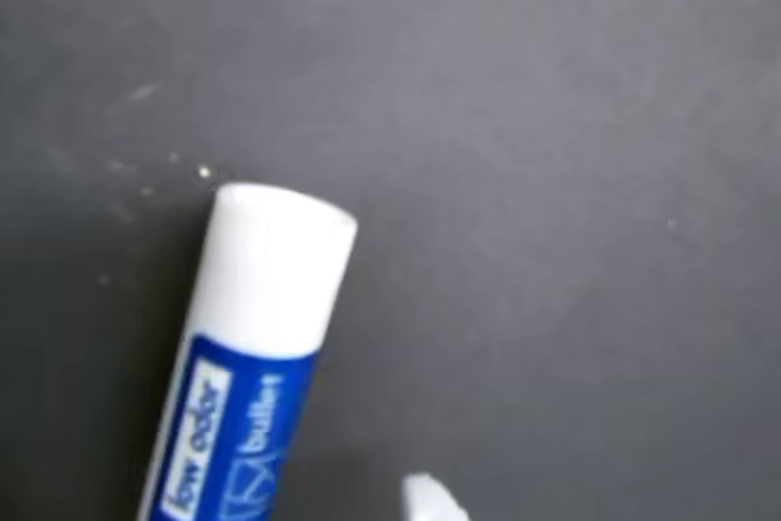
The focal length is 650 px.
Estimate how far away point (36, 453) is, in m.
0.101
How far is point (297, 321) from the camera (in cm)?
8.2
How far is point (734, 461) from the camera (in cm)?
10.7
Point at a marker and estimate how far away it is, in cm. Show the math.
Pixel: (276, 252)
Opposite edges: (166, 407), (290, 440)
Size in the image = √((290 − 166)² + (440 − 407)²) = 128 px
True size ≈ 1.7 cm
Depth = focal length × true size / size in the image = 650 × 1.7 / 128 = 8.6 cm
